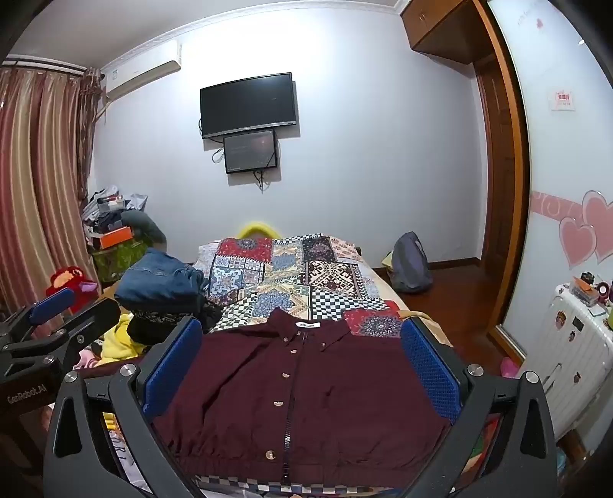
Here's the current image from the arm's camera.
Figure out whether the spot at pixel (285, 191) or the spot at pixel (446, 351) is nearer the camera.
[A] the spot at pixel (285, 191) [B] the spot at pixel (446, 351)
Answer: B
Taking the spot at pixel (240, 146) as the closer one, how much farther is the spot at pixel (474, 254)?
[A] 0.58 m [B] 0.35 m
Answer: B
dist the spot at pixel (380, 102) to the spot at pixel (414, 185)?
[A] 0.51 m [B] 0.74 m
Answer: B
I'd like to know the distance between the spot at pixel (285, 191) and the spot at pixel (424, 274).
[A] 2.73 m [B] 0.26 m [C] 1.24 m [D] 0.57 m
Answer: C
Give the depth of the spot at pixel (414, 185) relative to the camera.
[A] 1.22 m [B] 1.73 m
Answer: B
